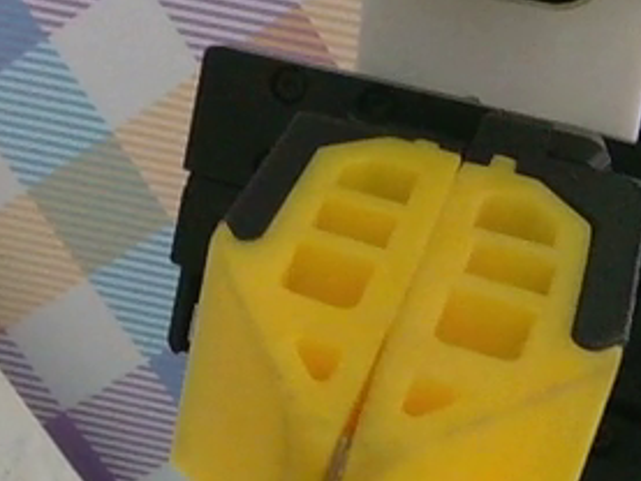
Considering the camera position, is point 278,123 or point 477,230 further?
point 278,123

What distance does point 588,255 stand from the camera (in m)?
0.12

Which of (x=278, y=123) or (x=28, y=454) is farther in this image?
(x=28, y=454)

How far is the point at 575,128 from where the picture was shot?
148mm

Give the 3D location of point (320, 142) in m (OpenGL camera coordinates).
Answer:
(0.000, 0.014, -0.134)

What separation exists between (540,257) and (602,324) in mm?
13

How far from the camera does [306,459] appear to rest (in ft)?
0.30

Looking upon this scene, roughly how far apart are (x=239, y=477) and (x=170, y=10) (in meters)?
0.64

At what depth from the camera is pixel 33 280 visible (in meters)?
0.74

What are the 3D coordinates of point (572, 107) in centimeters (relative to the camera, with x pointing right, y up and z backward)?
(4.3, 2.3, -16.3)

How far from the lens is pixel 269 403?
0.10 metres

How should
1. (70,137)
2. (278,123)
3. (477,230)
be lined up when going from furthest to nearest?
(70,137), (278,123), (477,230)

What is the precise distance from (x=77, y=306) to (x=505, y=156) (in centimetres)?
65.9

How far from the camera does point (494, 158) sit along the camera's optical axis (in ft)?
0.45

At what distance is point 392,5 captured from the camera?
16.3 cm

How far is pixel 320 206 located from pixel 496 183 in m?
0.03

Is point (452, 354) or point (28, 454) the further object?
point (28, 454)

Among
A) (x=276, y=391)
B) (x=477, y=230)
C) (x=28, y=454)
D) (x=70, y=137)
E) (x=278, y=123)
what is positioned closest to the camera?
(x=276, y=391)

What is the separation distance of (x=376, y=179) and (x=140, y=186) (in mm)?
619

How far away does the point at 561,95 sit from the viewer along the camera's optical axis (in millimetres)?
162

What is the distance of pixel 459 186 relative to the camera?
0.13 metres

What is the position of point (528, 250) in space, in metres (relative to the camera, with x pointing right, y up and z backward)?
(0.026, -0.001, -0.119)

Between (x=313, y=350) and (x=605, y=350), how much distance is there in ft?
0.11
